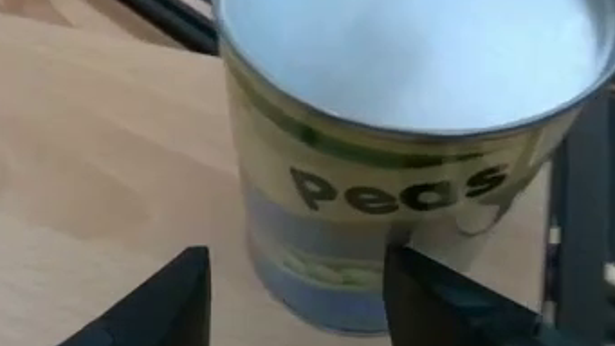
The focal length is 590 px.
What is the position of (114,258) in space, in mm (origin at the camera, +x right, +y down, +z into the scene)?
(-60, 26, 174)

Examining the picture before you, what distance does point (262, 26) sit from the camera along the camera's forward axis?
9.7cm

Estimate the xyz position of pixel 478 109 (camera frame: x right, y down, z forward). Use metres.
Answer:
(0.026, -0.010, 0.092)

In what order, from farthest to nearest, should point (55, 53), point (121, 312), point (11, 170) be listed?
point (55, 53), point (11, 170), point (121, 312)

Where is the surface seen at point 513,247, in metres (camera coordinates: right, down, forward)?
(0.059, 0.022, 0.177)

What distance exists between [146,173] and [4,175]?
0.160ft

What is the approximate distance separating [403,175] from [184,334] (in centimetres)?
4.4

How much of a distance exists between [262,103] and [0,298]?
11.9 centimetres

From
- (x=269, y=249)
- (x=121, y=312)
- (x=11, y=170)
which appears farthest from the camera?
(x=11, y=170)

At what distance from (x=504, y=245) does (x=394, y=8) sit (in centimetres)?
10.0

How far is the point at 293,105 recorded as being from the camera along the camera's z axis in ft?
0.305

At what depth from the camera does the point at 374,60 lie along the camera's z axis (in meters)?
0.096

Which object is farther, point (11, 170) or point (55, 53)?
point (55, 53)

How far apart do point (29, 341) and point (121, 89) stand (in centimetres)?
9.4

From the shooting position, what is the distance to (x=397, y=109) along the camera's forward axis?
3.62 inches

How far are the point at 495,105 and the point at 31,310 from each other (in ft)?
0.463

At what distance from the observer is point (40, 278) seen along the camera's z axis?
16.9cm

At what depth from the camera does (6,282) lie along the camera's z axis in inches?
6.62

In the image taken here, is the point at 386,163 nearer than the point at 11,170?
Yes

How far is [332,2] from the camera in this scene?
10.1 cm

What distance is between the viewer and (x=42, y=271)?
6.71 inches

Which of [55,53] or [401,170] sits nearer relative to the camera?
[401,170]

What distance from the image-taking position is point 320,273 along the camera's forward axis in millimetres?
139
